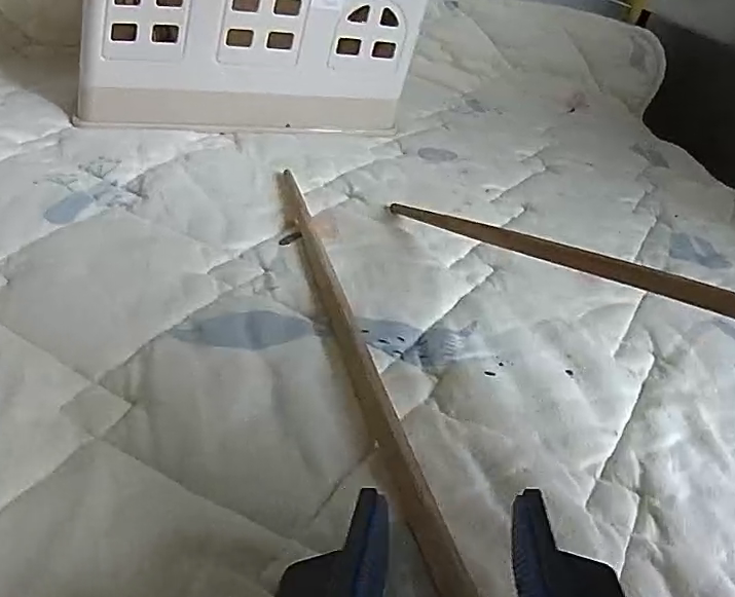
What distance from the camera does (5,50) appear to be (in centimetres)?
39.1

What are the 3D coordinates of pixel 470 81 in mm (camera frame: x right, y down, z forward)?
(82, -183, 506)

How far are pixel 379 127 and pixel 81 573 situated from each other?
0.311m

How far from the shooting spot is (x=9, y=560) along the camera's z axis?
0.386ft

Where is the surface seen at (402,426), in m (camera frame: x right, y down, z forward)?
(0.009, 0.035, 0.173)

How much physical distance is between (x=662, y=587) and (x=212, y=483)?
0.394 ft

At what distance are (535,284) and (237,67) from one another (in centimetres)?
19.2

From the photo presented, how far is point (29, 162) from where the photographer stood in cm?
26.6

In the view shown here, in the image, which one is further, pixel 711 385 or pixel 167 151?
pixel 167 151

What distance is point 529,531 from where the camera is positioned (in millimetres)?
102

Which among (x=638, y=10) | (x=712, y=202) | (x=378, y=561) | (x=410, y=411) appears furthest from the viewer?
(x=638, y=10)

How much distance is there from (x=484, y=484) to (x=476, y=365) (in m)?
0.051

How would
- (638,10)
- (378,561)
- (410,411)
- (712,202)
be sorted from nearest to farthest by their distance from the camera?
(378,561)
(410,411)
(712,202)
(638,10)

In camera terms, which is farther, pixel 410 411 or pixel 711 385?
pixel 711 385

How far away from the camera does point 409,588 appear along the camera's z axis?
0.439 ft

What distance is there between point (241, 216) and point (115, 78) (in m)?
0.125

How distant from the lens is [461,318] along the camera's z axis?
0.747ft

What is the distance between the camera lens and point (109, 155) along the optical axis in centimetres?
28.3

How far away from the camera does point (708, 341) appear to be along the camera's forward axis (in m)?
0.247

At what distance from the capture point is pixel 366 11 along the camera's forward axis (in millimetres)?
324

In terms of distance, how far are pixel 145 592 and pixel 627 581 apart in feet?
0.390

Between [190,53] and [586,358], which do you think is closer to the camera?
[586,358]

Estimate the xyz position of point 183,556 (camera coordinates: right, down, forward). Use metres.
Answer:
(-0.043, 0.057, 0.130)
